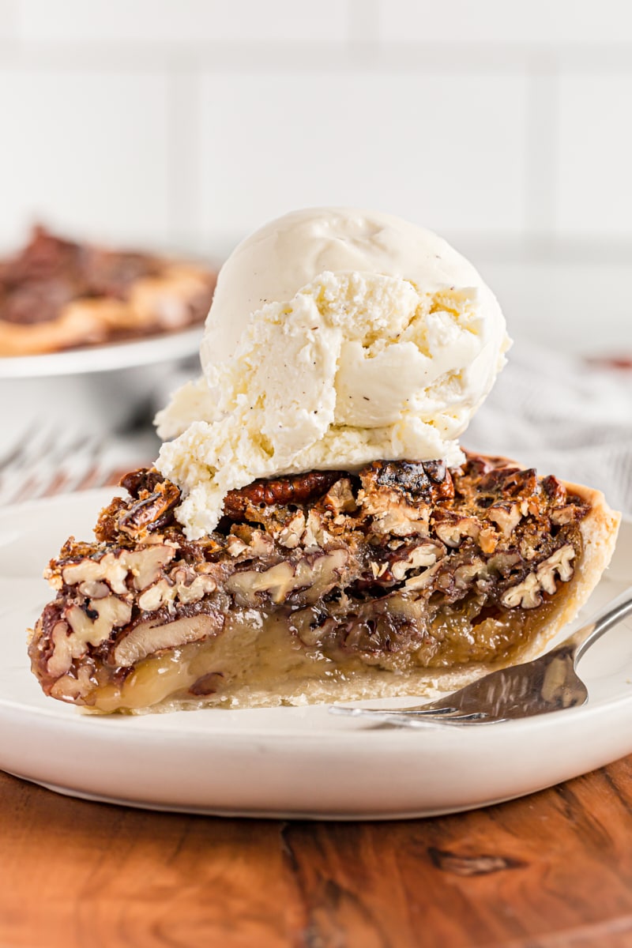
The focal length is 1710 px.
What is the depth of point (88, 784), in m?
0.291
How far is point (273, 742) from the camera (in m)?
0.282
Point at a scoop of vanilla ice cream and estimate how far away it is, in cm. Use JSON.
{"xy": [331, 356], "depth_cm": 33.6}
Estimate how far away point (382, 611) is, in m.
0.344
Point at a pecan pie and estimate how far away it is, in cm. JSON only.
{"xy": [318, 588], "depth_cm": 34.0}
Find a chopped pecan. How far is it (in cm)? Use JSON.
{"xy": [278, 493], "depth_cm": 34.0}
